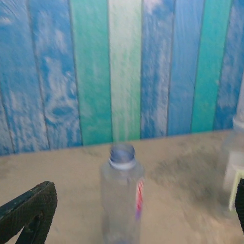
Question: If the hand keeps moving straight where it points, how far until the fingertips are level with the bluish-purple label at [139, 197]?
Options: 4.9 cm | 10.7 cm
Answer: 10.7 cm

